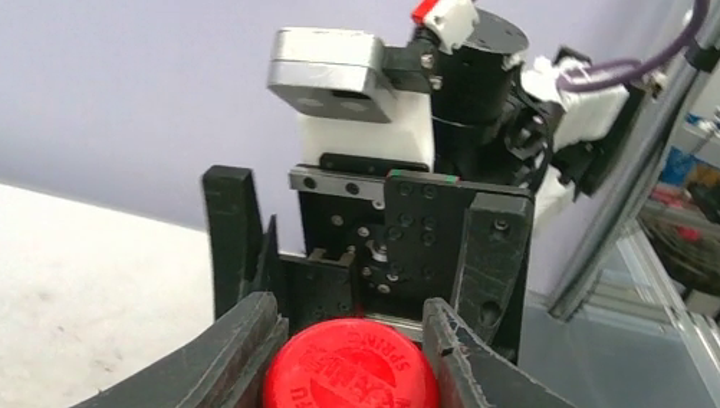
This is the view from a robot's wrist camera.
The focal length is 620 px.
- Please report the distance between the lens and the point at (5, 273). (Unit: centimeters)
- 69.7 centimeters
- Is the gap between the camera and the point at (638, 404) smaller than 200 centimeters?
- yes
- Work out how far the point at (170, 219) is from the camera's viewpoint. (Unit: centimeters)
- 90.6 centimeters
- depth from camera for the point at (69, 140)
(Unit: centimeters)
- 85.1 centimeters
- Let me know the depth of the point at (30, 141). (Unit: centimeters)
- 85.6 centimeters
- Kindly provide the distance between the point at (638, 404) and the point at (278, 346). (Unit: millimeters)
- 799 millimeters
